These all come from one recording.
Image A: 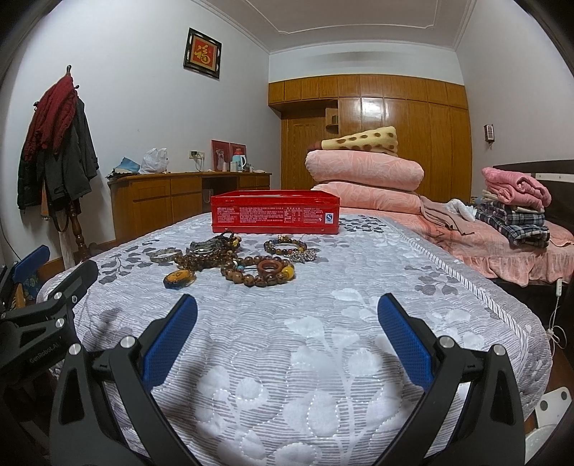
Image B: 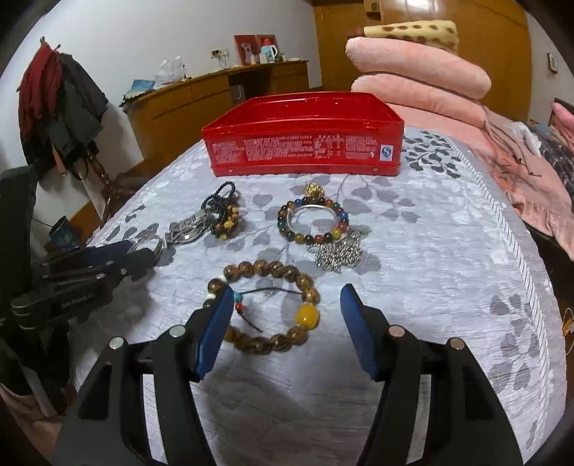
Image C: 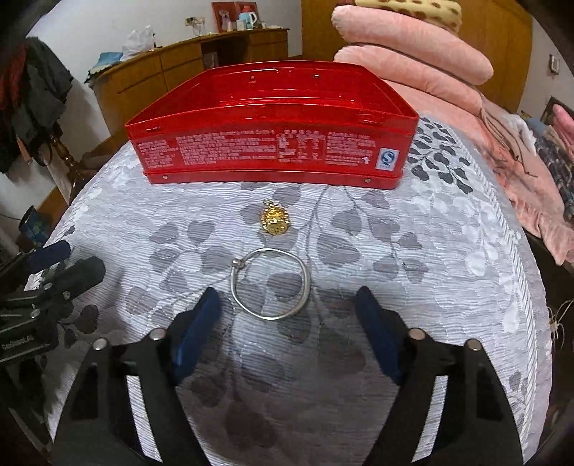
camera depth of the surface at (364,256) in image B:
0.16 m
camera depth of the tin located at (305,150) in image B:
0.24 m
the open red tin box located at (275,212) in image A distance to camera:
0.40 m
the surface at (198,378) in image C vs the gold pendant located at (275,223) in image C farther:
the gold pendant located at (275,223) in image C
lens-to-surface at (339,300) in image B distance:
0.14 m
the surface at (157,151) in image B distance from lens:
1.35 m
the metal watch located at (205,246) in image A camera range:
0.30 m
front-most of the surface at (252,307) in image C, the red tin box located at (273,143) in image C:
the surface at (252,307) in image C
